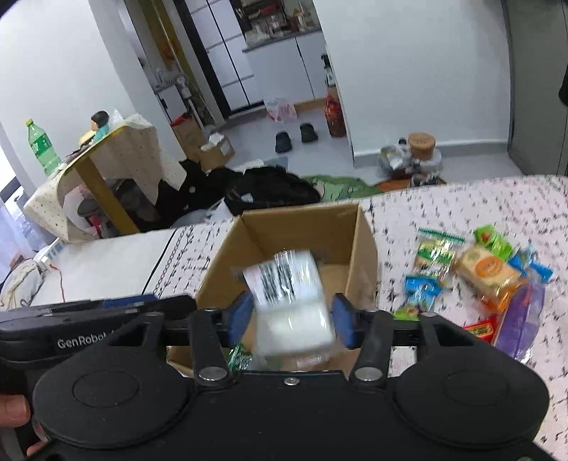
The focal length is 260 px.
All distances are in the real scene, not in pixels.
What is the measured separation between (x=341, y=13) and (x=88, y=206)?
5.503ft

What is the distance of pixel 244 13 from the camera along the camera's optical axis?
2.034 meters

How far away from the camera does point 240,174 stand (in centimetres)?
157.5

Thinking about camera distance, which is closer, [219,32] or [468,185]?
[468,185]

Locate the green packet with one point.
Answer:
(240, 358)

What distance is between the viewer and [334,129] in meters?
1.643

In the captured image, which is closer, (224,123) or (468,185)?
(468,185)

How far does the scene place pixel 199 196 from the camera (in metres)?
1.420

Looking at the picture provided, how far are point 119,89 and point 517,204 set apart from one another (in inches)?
72.02

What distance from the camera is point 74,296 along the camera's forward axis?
50.8cm

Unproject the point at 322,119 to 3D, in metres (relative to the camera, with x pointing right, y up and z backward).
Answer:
(0.245, 0.930, -2.006)

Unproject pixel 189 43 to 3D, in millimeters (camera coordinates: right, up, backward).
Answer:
(-1194, 2230, -2332)

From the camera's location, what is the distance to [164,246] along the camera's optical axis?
52.0 cm

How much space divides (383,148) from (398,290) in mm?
1028

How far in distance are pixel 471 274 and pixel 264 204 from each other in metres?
0.865

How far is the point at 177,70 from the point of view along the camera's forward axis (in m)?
2.484

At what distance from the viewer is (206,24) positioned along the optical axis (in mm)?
2189
